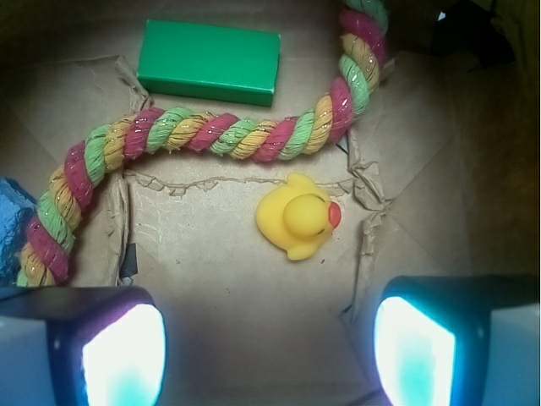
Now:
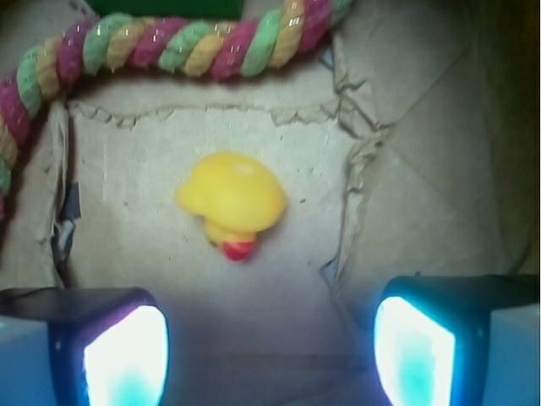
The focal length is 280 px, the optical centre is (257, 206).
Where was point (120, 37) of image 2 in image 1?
[182, 129]
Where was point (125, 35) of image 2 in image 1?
[186, 128]
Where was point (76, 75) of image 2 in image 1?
[138, 155]
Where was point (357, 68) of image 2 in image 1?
[366, 153]
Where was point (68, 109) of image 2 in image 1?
[124, 178]
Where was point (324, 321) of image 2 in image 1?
[341, 356]
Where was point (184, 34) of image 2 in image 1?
[235, 130]
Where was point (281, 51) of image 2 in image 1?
[313, 144]
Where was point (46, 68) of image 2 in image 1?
[114, 150]
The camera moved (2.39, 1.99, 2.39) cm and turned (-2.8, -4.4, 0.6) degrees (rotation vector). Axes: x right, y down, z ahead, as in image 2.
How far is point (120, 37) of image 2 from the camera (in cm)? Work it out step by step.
Match in image 1: (182, 129)
Lens distortion: too large to triangulate
Depth by eye: about 9.0 cm
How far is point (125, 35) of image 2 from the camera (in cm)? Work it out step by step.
Match in image 1: (186, 128)
Lens distortion: too large to triangulate
Depth by eye: about 9.0 cm
